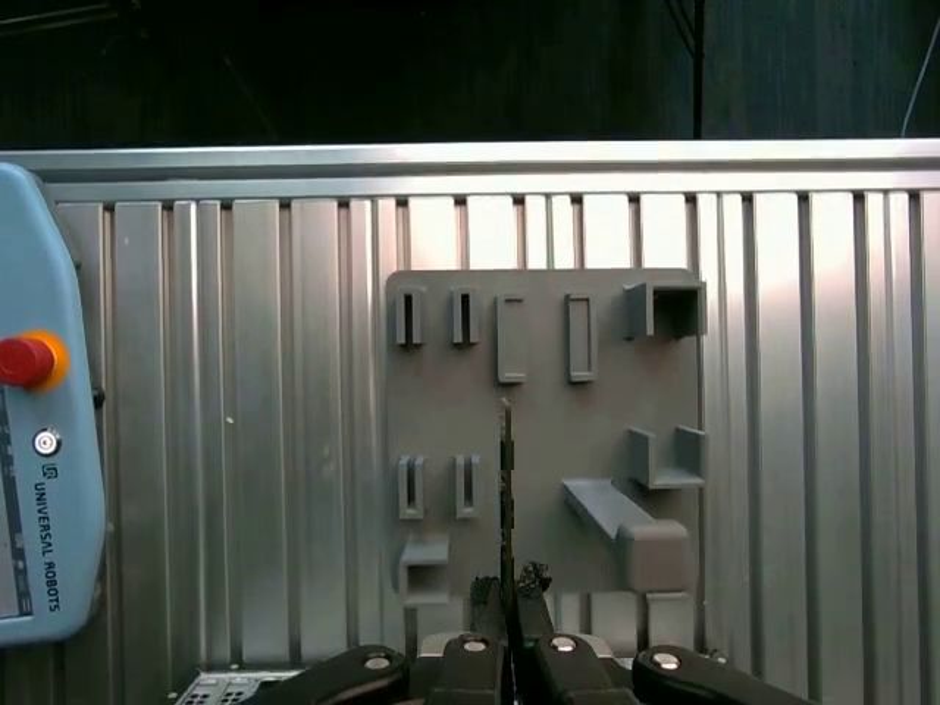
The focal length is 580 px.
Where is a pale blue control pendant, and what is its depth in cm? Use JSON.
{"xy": [44, 485], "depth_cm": 34.7}
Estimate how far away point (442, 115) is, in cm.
120.6
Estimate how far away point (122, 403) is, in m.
0.386
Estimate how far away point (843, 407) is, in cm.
39.7
